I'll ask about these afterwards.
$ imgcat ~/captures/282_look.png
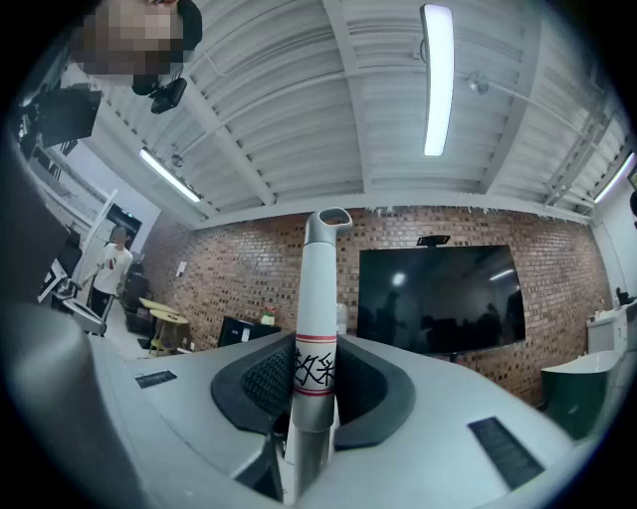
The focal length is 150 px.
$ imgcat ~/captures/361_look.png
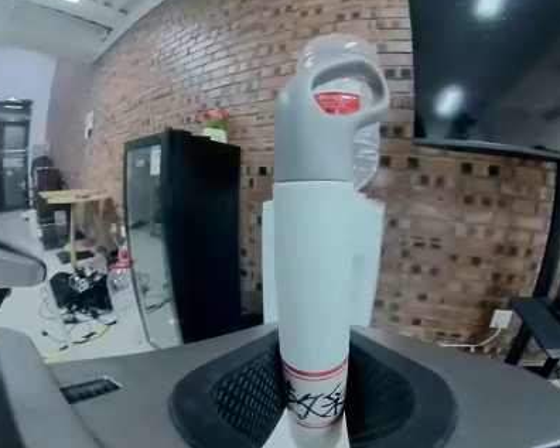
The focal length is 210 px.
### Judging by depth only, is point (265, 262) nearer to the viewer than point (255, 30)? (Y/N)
Y

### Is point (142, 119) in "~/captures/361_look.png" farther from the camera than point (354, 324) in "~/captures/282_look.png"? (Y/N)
Y

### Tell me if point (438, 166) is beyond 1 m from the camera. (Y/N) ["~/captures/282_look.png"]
Y

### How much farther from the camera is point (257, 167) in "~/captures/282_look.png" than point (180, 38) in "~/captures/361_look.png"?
0.7 m

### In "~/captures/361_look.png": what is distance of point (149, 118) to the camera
1.5 m

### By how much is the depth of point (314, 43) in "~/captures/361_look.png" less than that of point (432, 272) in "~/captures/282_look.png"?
0.4 m

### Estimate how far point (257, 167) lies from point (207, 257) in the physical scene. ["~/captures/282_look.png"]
1.8 m

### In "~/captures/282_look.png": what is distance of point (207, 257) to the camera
2.4 m

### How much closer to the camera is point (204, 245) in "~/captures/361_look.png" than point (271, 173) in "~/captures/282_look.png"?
1.1 m

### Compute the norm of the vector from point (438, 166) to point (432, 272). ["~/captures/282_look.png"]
1.6 m

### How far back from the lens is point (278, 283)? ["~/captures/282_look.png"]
1.7 m

